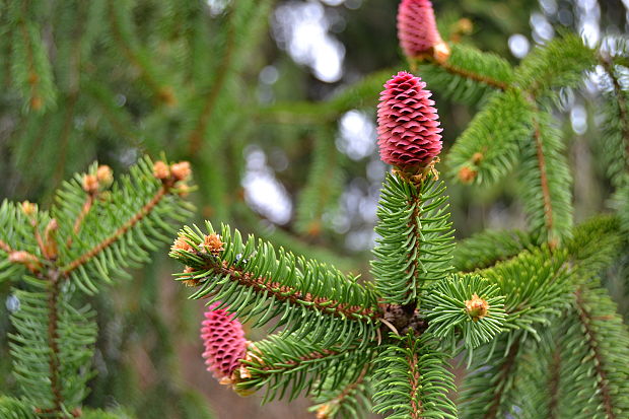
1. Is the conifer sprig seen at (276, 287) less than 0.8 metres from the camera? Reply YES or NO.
YES
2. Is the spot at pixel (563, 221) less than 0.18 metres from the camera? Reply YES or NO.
NO
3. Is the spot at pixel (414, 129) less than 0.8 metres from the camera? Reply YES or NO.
YES
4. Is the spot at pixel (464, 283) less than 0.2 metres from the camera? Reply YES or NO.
NO
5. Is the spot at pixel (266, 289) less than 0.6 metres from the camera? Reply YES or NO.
YES
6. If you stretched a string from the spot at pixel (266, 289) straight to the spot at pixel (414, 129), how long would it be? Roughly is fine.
roughly 0.08 metres
